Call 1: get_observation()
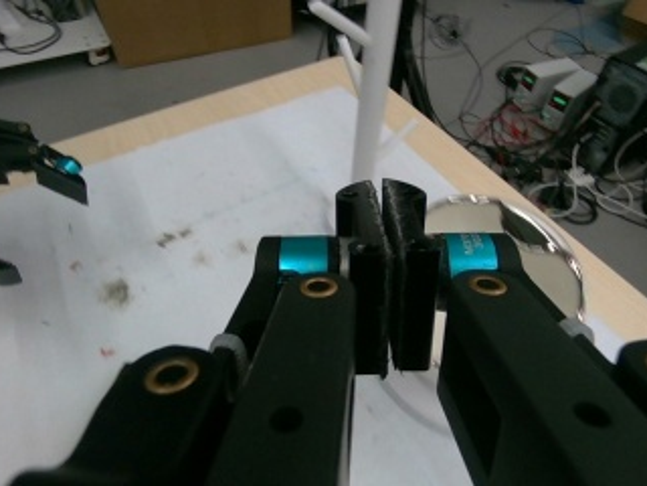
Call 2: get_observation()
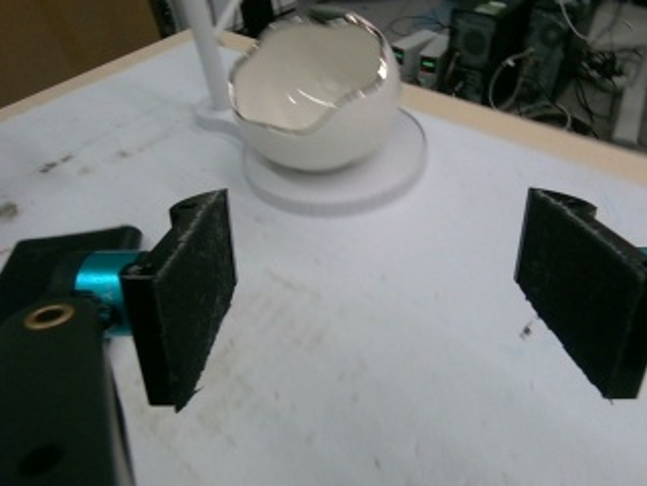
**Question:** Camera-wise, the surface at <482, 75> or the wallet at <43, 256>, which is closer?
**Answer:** wallet at <43, 256>

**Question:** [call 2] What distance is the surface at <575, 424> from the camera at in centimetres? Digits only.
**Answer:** 22

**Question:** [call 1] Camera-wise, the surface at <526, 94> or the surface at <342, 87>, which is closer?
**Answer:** surface at <342, 87>

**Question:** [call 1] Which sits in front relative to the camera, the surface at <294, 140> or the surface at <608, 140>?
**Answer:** surface at <294, 140>

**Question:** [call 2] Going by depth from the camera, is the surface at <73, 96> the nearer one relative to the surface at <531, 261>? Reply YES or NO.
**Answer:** NO

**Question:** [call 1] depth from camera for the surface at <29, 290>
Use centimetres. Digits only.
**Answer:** 38

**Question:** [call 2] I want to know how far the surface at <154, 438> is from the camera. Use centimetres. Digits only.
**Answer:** 24

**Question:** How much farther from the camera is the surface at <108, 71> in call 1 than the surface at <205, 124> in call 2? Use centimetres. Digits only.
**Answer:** 126

